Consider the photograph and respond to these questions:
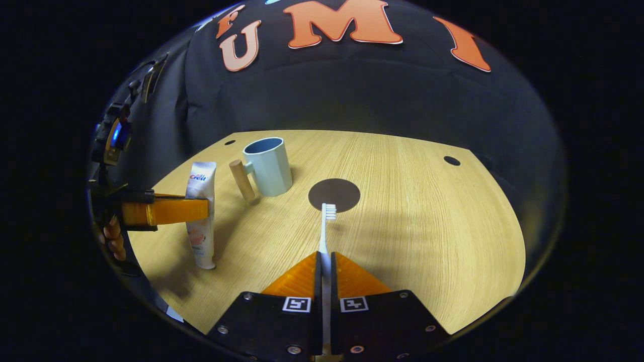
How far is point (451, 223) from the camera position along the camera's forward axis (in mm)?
192

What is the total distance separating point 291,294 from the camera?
74 mm

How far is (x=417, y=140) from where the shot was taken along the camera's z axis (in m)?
0.46

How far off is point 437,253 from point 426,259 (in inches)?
0.83

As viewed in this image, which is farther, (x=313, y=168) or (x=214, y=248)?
(x=313, y=168)

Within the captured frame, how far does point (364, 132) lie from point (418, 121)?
0.20 m

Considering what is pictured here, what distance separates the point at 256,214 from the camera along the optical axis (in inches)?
9.97

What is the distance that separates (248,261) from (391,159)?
381mm

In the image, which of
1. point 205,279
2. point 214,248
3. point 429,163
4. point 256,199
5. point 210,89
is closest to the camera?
point 205,279

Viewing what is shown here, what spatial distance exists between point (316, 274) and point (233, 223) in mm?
200

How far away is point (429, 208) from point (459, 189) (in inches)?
4.51

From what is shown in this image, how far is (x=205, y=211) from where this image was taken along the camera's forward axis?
15.2 centimetres

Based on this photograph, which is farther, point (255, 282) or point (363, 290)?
point (255, 282)

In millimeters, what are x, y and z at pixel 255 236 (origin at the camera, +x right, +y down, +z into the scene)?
(-102, 85, 216)

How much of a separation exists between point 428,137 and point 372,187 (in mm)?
357

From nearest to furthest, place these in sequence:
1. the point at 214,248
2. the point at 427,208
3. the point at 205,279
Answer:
the point at 205,279, the point at 214,248, the point at 427,208

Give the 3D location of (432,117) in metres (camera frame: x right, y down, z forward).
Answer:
(0.339, -0.241, 0.377)

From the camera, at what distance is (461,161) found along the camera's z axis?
33.5cm

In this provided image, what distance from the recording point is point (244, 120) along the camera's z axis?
0.62m

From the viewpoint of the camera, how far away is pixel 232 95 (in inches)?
20.14

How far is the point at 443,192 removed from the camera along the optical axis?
0.25m

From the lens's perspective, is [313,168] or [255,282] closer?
[255,282]

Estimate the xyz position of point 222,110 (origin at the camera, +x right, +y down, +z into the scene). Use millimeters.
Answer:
(-459, -385, 542)
